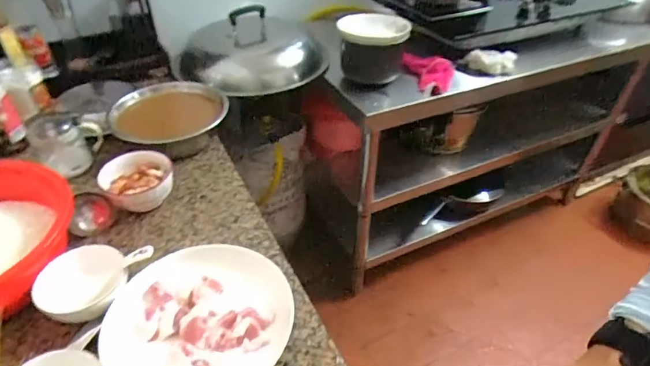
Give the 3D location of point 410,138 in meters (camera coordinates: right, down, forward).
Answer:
(0.238, -0.123, 1.177)

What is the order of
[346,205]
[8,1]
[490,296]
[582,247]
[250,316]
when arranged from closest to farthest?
[250,316], [8,1], [346,205], [490,296], [582,247]

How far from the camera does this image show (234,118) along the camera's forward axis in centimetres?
117.0

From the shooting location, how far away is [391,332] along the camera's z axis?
4.569 ft

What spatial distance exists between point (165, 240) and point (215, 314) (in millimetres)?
177

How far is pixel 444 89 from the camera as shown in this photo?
103.1 centimetres

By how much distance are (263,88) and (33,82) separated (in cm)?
51.0

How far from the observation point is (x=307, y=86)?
109.4cm

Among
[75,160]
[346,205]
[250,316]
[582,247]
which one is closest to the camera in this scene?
[250,316]

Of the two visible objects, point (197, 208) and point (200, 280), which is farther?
point (197, 208)

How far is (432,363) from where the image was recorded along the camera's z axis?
1.320m

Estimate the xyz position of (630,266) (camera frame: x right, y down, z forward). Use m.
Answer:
(1.271, 0.349, 1.761)

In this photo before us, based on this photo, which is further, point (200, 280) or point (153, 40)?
point (153, 40)

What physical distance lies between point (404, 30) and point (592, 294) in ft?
4.518

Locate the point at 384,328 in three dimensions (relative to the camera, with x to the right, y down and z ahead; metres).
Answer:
(0.196, 0.483, 1.403)

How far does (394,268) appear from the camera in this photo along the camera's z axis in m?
1.495

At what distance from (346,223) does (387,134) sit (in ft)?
1.454

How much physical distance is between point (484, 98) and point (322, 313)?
2.825ft

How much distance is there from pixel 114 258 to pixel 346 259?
0.964 m

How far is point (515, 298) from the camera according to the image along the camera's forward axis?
1581 mm

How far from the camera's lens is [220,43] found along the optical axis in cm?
113.4

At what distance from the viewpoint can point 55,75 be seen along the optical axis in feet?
3.486
